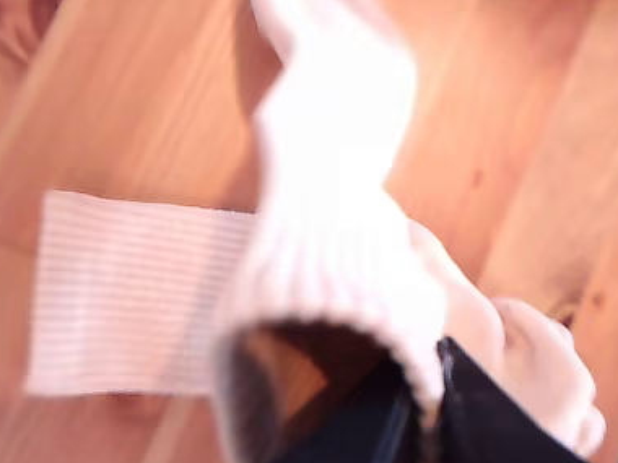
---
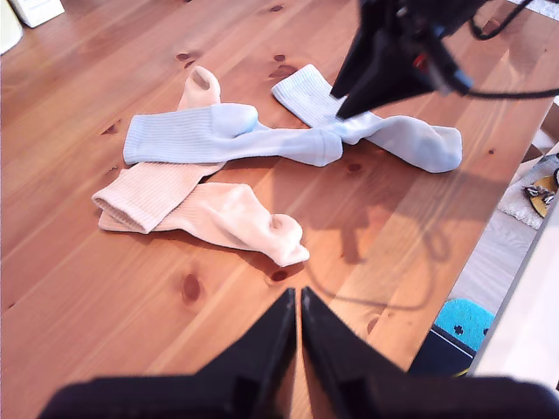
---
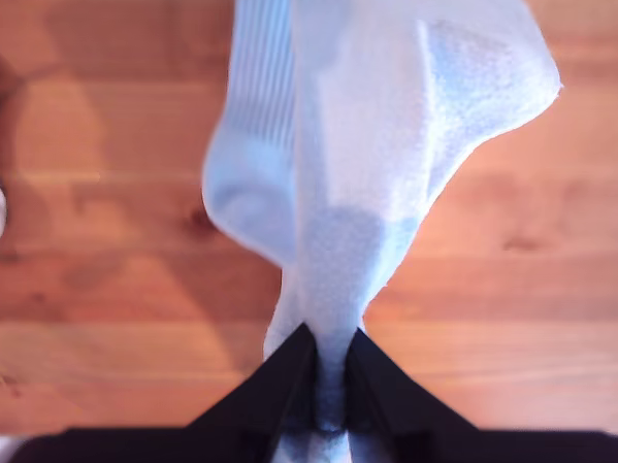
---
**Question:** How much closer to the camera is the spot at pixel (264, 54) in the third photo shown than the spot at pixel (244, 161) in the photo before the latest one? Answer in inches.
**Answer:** 8.8 inches

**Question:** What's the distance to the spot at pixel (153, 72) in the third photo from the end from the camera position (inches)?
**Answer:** 11.1 inches

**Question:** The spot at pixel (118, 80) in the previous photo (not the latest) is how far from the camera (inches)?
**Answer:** 19.9 inches

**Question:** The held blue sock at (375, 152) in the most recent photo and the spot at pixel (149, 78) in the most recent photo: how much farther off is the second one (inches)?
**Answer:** 4.2 inches

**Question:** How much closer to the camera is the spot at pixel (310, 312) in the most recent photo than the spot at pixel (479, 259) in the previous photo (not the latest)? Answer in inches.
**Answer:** 42.3 inches

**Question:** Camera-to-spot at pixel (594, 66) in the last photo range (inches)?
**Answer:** 9.0 inches

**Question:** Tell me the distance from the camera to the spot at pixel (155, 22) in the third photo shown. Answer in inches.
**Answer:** 9.0 inches

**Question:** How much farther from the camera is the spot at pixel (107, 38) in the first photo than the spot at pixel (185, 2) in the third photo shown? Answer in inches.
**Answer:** 2.2 inches

